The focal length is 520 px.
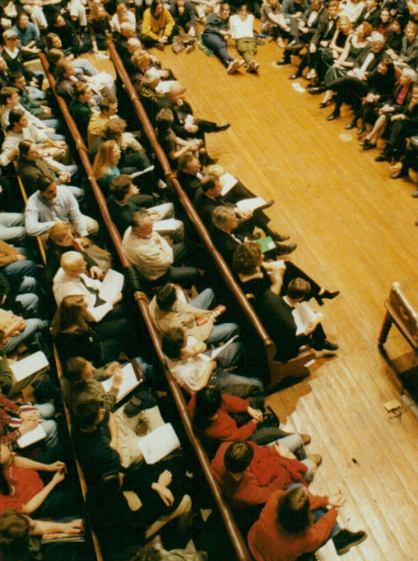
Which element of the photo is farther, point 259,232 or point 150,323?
point 259,232

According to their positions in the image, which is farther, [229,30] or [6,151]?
[229,30]

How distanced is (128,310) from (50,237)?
723 millimetres

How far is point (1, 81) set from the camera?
5245 millimetres

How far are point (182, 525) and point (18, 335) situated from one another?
1.61 metres

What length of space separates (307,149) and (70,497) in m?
4.15

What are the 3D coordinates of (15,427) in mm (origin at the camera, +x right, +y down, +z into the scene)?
(-1075, 805, 3065)

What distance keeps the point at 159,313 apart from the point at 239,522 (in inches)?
49.1

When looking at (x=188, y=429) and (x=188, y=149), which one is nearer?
(x=188, y=429)

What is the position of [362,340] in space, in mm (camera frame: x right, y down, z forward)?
(1168, 449, 3945)

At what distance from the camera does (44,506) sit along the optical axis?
290 centimetres

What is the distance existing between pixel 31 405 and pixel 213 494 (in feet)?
4.19

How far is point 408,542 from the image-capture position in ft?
9.93

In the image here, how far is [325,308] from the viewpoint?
13.7 ft

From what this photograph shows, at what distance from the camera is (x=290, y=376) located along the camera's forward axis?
3.72 meters

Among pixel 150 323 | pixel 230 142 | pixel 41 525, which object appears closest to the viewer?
pixel 41 525

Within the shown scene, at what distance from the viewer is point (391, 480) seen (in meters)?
3.25

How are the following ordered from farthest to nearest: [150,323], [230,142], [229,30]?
1. [229,30]
2. [230,142]
3. [150,323]

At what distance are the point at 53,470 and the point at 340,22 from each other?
593cm

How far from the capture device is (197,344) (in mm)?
3148

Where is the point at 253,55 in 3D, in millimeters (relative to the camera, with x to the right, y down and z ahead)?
(630, -3168, 7034)

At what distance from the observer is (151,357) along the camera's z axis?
352cm

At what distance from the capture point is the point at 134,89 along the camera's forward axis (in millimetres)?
5570
